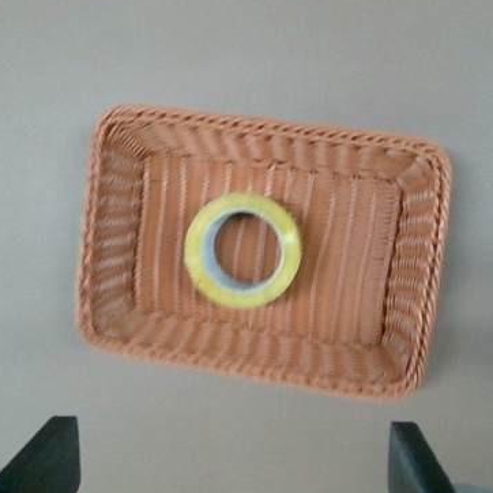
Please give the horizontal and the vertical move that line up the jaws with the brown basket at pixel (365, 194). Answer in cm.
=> It needs 10.9 cm to the right and 8.7 cm up.
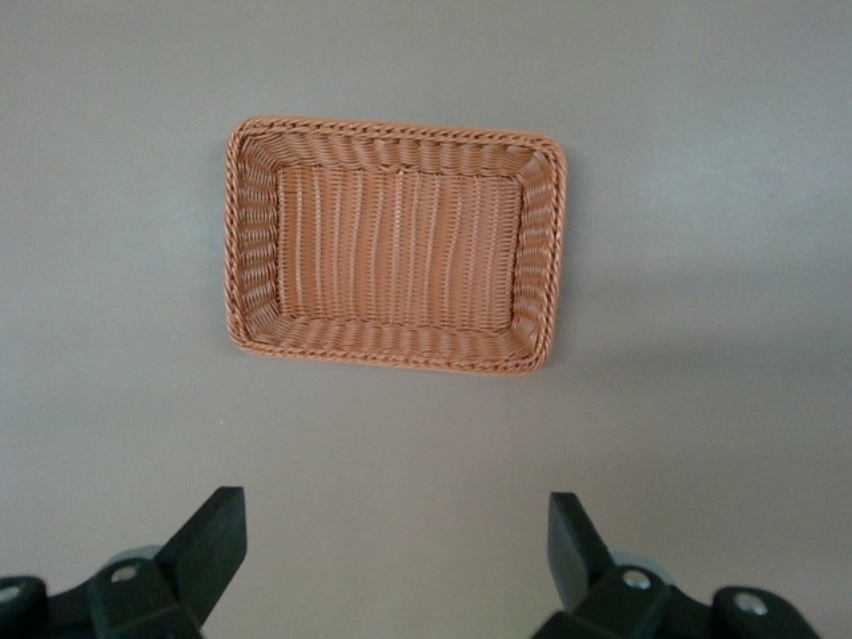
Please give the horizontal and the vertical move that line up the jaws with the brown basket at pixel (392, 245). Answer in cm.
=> It needs 3.4 cm to the left and 11.5 cm up.
